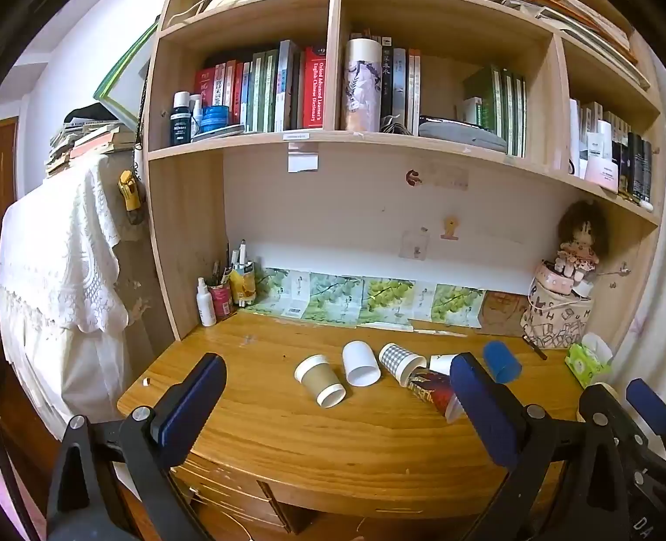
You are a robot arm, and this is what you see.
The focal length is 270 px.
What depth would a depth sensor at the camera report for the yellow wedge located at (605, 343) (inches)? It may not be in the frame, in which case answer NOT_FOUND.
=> NOT_FOUND
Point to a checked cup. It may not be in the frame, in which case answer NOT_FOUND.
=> (400, 363)
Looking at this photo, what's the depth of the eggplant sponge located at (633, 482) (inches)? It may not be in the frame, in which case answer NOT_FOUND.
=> NOT_FOUND
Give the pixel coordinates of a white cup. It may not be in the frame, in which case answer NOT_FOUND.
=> (360, 364)
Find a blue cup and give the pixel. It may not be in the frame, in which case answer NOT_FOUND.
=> (501, 360)
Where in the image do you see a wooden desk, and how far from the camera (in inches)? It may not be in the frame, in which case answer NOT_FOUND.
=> (334, 440), 14.6 inches
